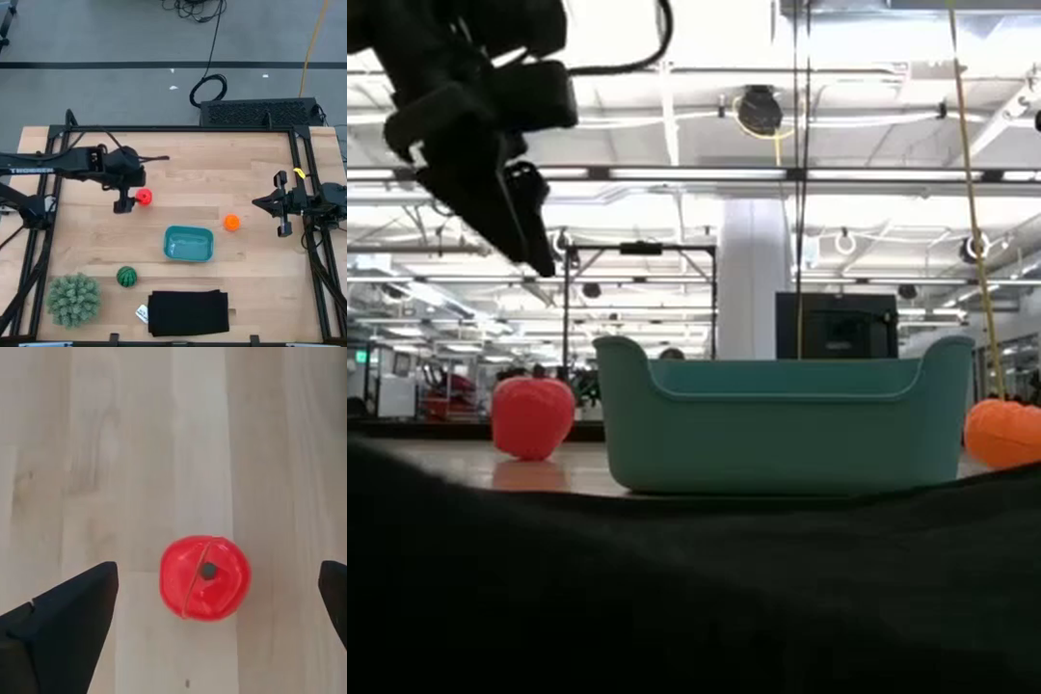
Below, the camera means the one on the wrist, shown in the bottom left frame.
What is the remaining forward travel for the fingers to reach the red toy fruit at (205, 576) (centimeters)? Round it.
About 7 cm
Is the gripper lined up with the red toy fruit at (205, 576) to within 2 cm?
No
